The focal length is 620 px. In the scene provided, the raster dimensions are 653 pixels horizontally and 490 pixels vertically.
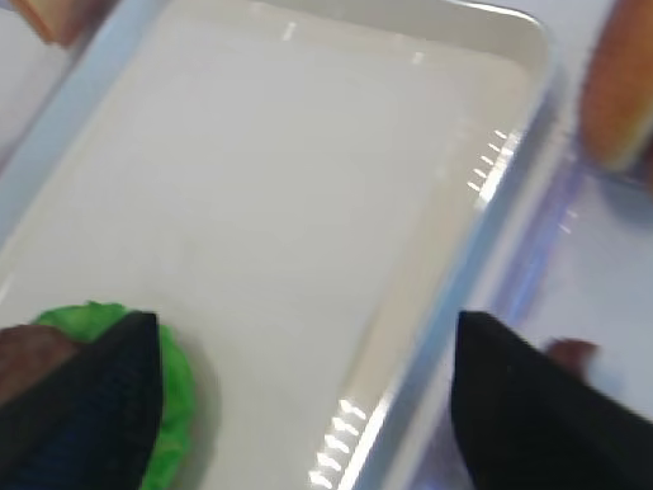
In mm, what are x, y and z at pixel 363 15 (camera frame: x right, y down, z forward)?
(19, -120, 323)

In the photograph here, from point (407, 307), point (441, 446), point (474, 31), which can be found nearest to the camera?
point (441, 446)

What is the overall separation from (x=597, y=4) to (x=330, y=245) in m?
0.173

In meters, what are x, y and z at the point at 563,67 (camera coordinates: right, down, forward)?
(0.111, -0.083, 0.293)

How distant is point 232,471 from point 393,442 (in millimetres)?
71

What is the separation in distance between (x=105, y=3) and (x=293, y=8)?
0.409 ft

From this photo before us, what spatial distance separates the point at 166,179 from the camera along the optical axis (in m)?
0.329

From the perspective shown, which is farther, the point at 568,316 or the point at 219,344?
the point at 219,344

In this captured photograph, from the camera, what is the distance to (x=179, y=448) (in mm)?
258

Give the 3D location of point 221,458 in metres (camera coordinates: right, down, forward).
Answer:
(-0.046, 0.093, 0.273)

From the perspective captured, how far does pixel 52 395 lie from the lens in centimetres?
8.5

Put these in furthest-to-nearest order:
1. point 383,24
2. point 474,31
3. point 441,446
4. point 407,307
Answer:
point 383,24
point 474,31
point 407,307
point 441,446

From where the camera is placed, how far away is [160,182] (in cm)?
33.0

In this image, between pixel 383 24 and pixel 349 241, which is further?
pixel 383 24

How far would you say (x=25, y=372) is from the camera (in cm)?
23.8

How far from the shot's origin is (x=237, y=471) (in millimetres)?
269

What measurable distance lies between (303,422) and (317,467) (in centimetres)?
1.9

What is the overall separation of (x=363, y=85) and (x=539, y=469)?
0.257 meters

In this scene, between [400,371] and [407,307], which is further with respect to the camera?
[407,307]

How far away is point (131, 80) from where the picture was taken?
36.0cm

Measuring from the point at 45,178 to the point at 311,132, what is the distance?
158 millimetres

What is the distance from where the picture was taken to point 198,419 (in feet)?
0.922

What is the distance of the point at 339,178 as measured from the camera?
304 mm
